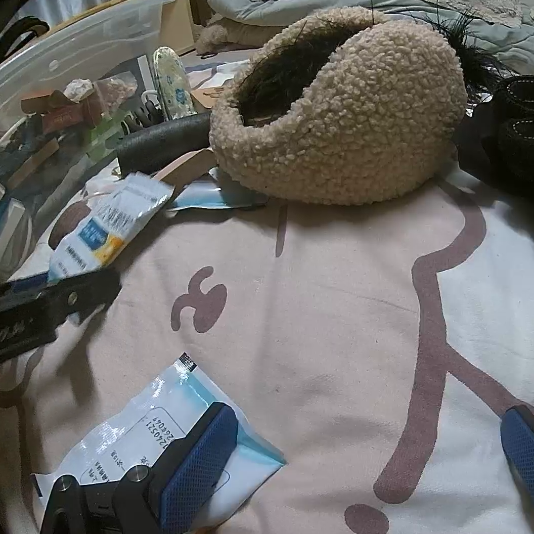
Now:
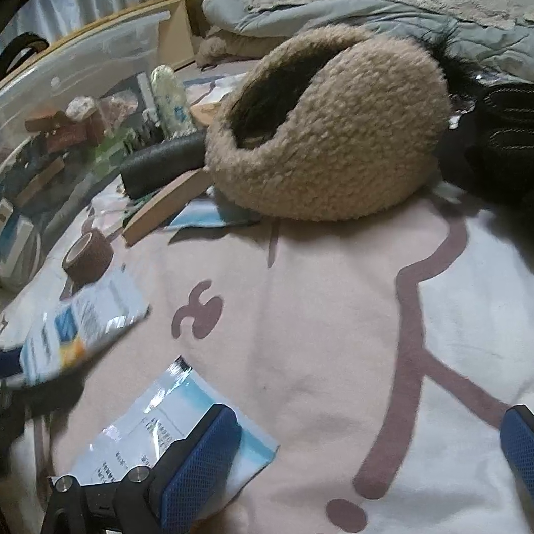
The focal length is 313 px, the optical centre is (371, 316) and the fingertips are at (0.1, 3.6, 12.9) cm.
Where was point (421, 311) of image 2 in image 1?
[441, 303]
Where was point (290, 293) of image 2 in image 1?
[298, 282]
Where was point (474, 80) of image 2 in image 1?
[489, 71]
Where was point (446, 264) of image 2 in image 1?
[465, 254]
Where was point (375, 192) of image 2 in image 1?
[391, 176]
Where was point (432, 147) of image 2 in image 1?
[449, 134]
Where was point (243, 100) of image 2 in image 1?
[254, 76]
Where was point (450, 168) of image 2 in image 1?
[466, 156]
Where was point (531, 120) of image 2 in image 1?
out of view
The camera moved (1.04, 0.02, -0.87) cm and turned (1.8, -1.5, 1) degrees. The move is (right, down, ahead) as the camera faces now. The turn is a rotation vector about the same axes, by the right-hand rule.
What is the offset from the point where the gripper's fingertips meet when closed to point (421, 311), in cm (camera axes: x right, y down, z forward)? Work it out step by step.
In image 1: (441, 303)
Lens distortion: small
Corrected for the turn = (441, 303) rotated by (-1.8, 1.5, -1) degrees = (449, 311)
Shift in x = 449 − 421 = 28 px
Pixels from centre = 449 − 371 = 78 px
Depth = (focal length × move right − pixels from centre × move ahead) / shift = (313 × 1.04 − 78 × (-0.87)) / 28 = (325.52 − (-67.86)) / 28 = 393.38 / 28 = 14.0 cm
Right of the camera = (x − centre x) × depth / focal length = (421 − 371) × 14.0 / 313 = 2.2 cm
Down from the camera = (y − centre y) × depth / focal length = (311 − 316) × 14.0 / 313 = -0.2 cm
From the fingertips = (right, down, depth) − fingertips = (2.2, -0.2, 14.0) − (0.1, 3.6, 12.9) = (2.1, -3.8, 1.1) cm
Between the fingers? no
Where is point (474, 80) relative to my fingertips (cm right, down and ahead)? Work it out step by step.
In image 1: (489, 71)
Lens distortion: too large to triangulate
Depth by eye ≈ 17.2 cm
Right of the camera ≈ 7.6 cm
Down from the camera ≈ -17.4 cm
From the fingertips = (right, down, depth) − fingertips = (7.6, -17.4, 17.2) − (0.1, 3.6, 12.9) = (7.5, -21.0, 4.3) cm
Between the fingers? no
